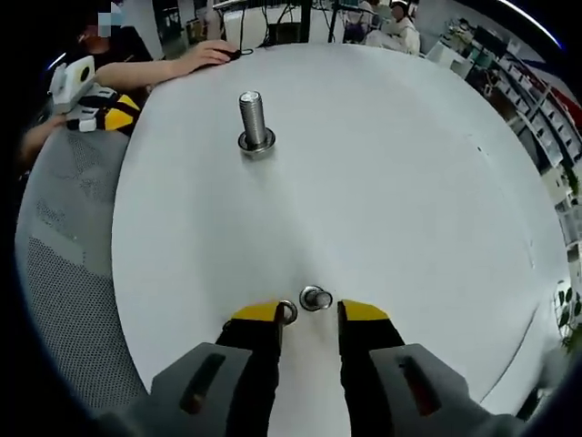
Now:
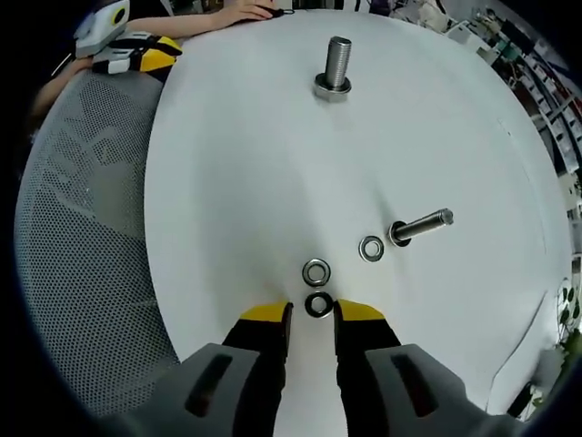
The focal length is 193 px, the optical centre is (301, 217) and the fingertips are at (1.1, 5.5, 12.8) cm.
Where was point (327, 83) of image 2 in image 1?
[250, 141]
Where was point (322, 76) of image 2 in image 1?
[244, 136]
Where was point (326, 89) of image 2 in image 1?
[249, 149]
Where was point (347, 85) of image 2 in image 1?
[270, 138]
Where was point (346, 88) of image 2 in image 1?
[268, 143]
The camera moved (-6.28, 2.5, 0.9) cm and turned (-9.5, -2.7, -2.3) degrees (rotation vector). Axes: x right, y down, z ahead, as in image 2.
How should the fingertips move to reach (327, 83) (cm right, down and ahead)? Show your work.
In image 1: (250, 141)
Lens distortion: too large to triangulate
Estimated depth ≈ 15.0 cm
Right of the camera ≈ 2.5 cm
Down from the camera ≈ -12.8 cm
From the fingertips = (right, down, depth) - fingertips = (2.5, -12.8, 15.0) - (1.1, 5.5, 12.8) = (1.4, -18.3, 2.2) cm
If I closed now, would that point be between the fingertips? no
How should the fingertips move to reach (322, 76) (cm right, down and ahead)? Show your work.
In image 1: (244, 136)
Lens distortion: too large to triangulate
Estimated depth ≈ 15.2 cm
Right of the camera ≈ 2.1 cm
Down from the camera ≈ -13.9 cm
From the fingertips = (right, down, depth) - fingertips = (2.1, -13.9, 15.2) - (1.1, 5.5, 12.8) = (1.0, -19.4, 2.4) cm
If I closed now, would that point be between the fingertips? no
